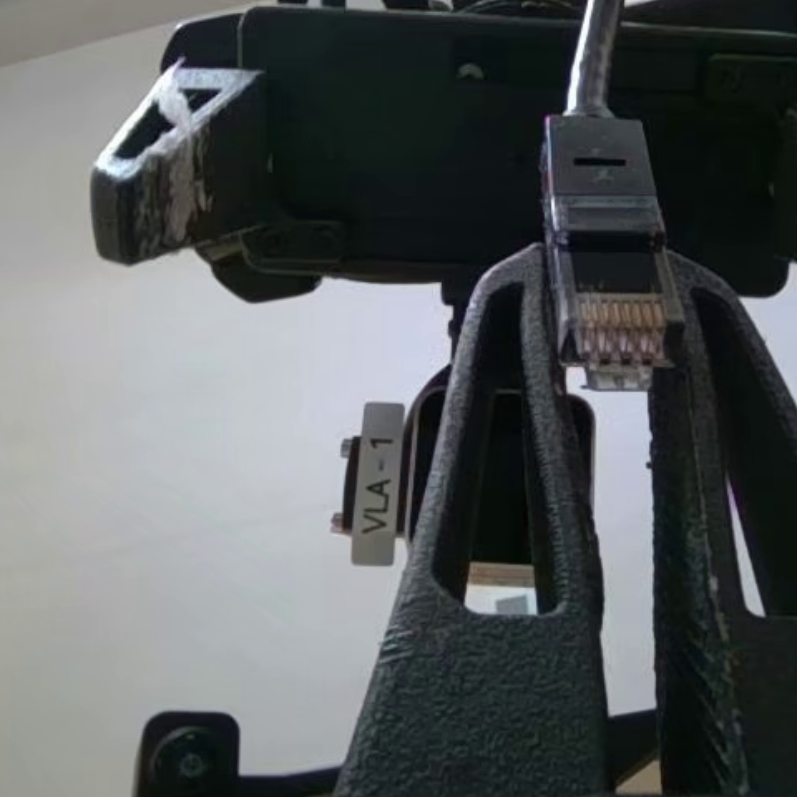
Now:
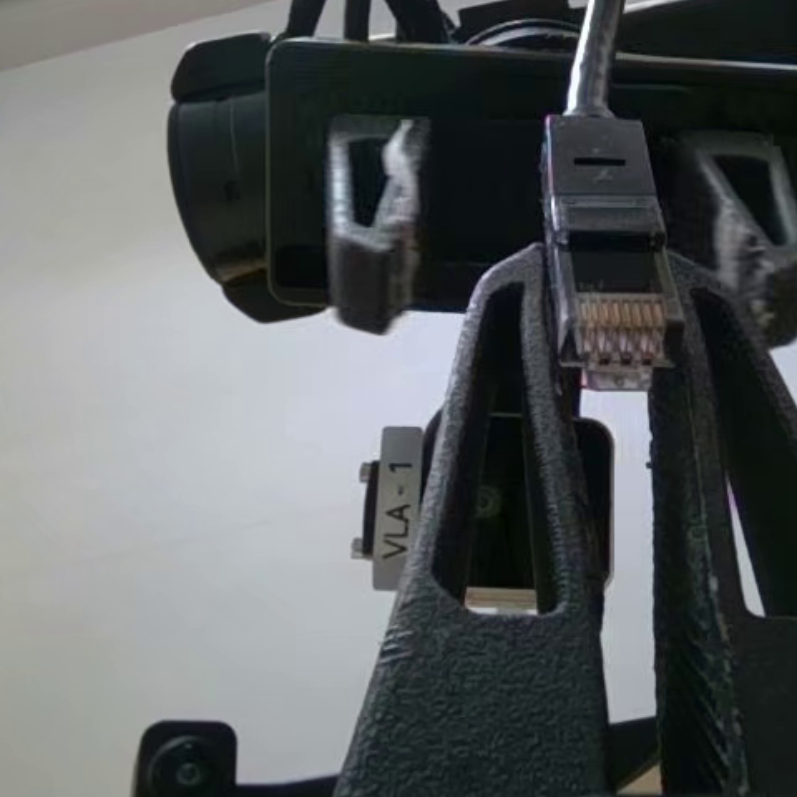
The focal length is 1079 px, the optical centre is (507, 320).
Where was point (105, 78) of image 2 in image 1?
[103, 74]
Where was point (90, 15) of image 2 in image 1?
[90, 10]
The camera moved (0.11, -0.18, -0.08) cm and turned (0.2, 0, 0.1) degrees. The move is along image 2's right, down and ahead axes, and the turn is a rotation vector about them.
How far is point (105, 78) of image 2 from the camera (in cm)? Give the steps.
In image 1: (103, 74)
Lens distortion: small
With the camera's turn undone = (103, 74) rotated by (-0.2, 0, -0.1) degrees = (103, 79)
Shift in x = 103 - 105 = -2 px, too small to triangulate
Depth by eye ≈ 243.0 cm
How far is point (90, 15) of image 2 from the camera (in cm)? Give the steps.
In image 1: (90, 10)
Lens distortion: small
With the camera's turn undone = (90, 10) rotated by (-0.2, 0, -0.1) degrees = (90, 15)
Shift in x = 90 - 90 = 0 px, too small to triangulate
Depth by eye ≈ 246.5 cm
